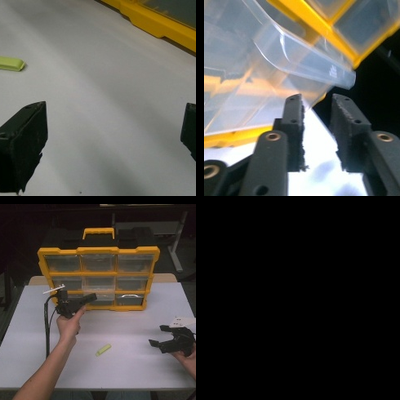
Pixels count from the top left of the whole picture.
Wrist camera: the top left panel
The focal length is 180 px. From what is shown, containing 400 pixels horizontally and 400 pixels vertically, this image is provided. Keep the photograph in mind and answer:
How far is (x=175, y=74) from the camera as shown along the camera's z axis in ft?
0.668

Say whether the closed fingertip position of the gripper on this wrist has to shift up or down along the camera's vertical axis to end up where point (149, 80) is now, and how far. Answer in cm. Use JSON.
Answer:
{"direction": "up", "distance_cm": 2.6}

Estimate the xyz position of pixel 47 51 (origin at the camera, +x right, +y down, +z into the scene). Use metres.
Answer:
(-0.070, -0.064, 0.247)

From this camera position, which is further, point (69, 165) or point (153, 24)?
point (153, 24)

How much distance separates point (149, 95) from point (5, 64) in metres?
0.178

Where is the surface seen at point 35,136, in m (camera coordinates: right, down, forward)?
(-0.029, 0.018, 0.082)

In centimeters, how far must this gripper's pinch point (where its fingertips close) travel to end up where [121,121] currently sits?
6.6

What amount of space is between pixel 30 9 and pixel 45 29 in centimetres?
8.2

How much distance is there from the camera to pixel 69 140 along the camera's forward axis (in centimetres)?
16.7

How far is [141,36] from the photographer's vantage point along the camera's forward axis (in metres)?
0.251

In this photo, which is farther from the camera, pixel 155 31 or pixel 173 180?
pixel 155 31

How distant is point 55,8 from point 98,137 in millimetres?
262

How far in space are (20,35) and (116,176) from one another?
0.249 m

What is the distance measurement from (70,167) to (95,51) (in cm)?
15.1

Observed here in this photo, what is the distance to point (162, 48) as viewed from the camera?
0.232 meters

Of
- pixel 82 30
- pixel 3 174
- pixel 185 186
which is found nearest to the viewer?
pixel 3 174

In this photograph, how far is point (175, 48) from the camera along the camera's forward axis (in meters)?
0.230

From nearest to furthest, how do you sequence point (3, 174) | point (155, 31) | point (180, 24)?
point (3, 174) < point (180, 24) < point (155, 31)

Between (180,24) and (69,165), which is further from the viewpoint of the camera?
(180,24)

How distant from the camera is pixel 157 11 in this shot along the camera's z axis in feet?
0.784

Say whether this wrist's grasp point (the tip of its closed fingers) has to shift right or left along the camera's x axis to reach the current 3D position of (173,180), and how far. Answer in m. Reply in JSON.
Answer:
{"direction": "right", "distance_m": 0.051}

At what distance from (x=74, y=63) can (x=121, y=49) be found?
65 millimetres

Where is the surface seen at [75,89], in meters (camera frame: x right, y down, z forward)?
(-0.026, -0.010, 0.203)

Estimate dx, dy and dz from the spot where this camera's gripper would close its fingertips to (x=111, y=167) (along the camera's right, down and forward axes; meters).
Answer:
(0.003, 0.052, 0.037)

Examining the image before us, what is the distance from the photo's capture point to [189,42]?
21.3 centimetres

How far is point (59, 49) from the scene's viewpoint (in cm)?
24.8

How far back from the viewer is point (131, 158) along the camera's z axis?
0.499 feet
